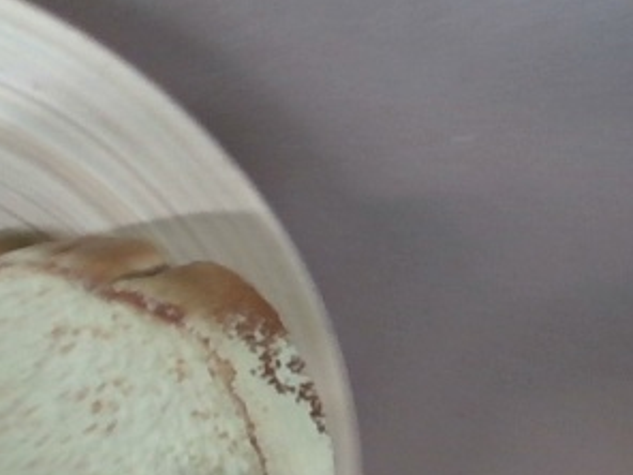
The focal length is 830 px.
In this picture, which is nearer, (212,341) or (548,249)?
(212,341)

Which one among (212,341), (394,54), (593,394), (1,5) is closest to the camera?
(212,341)

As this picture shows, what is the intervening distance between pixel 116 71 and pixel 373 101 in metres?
0.08

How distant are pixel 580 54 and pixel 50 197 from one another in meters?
0.16

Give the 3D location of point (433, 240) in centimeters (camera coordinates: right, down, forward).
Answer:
(3.7, 0.1, 26.2)

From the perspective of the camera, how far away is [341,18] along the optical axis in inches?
9.66

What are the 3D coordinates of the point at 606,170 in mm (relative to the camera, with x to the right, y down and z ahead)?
(92, -21, 261)

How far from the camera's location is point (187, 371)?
6.08 inches

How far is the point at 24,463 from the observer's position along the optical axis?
6.92 inches

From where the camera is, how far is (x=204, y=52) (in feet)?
0.81

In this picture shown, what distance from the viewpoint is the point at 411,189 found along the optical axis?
258 millimetres

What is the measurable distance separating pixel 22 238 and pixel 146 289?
9.7 centimetres

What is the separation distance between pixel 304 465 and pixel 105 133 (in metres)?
0.11

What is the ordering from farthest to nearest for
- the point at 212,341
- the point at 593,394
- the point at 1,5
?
1. the point at 593,394
2. the point at 1,5
3. the point at 212,341

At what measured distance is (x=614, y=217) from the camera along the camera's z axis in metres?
0.27

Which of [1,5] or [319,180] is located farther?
[319,180]

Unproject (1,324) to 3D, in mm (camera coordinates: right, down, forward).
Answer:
(-65, 18, 171)

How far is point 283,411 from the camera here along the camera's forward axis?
15.1 cm

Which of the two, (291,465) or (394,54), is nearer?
(291,465)

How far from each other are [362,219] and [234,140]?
0.05 m

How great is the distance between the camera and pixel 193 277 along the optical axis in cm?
16.8

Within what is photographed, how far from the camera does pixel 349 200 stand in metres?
0.26

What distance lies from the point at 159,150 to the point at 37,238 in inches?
1.99
